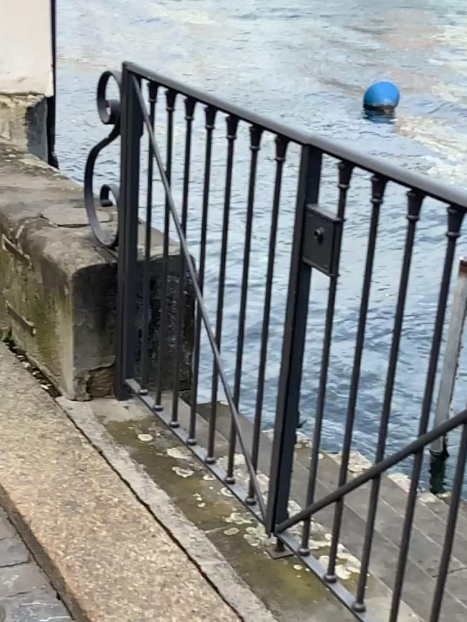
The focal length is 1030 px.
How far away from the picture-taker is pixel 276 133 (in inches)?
88.5

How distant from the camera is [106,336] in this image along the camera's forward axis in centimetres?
320

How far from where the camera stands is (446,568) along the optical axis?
9.06ft

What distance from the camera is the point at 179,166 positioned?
2.82 meters

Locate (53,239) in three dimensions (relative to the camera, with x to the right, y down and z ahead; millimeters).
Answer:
(-609, -240, 3526)

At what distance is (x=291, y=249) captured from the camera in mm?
2241

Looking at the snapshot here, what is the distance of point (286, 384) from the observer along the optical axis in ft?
7.67

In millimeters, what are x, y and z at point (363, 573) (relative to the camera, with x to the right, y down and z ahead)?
(323, 649, 2490)

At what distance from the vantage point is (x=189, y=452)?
9.83 feet

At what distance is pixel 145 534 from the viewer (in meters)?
2.60

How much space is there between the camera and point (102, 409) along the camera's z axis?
10.6 ft
